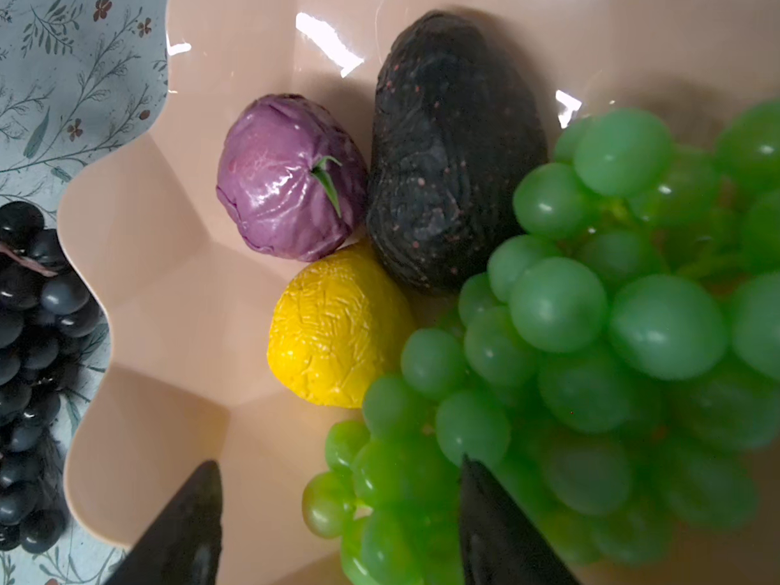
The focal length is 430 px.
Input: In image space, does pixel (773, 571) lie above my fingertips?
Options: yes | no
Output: no
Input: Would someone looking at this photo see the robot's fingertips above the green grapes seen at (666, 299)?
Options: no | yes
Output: no
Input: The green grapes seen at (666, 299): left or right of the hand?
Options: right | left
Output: right
